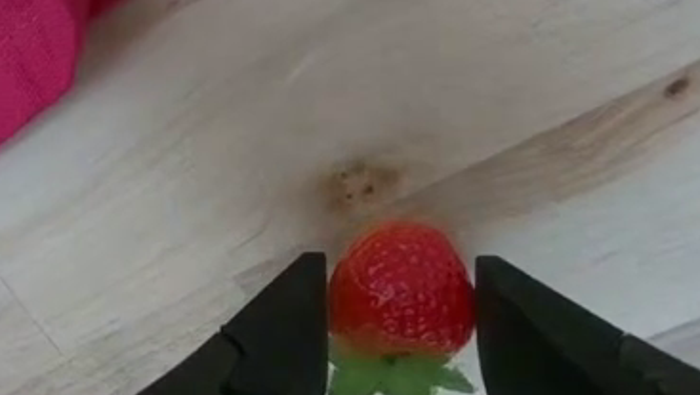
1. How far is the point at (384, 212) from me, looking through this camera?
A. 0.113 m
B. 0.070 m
A
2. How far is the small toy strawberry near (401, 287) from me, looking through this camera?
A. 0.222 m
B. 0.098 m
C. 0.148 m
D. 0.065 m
B
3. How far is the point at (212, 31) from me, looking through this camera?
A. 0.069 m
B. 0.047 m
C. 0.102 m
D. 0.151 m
C
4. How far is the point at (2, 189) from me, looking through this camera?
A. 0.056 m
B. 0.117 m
B
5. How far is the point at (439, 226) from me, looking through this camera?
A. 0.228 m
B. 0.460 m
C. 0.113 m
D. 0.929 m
C
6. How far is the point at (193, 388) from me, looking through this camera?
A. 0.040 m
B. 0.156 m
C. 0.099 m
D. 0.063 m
D
